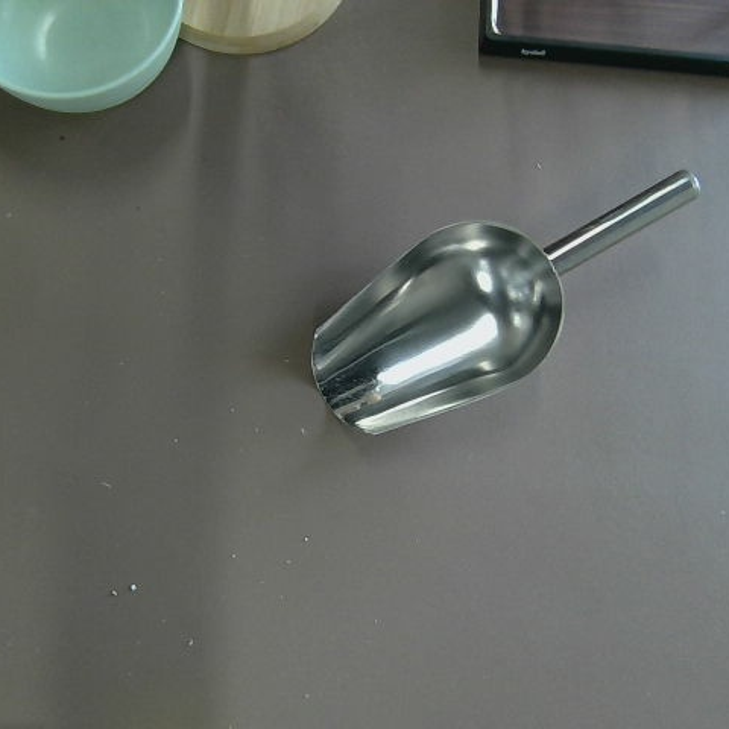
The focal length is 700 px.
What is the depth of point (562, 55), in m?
0.453
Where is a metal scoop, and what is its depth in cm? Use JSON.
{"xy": [457, 319], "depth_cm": 40.4}
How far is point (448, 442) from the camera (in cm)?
42.2
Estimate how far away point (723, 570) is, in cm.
41.9
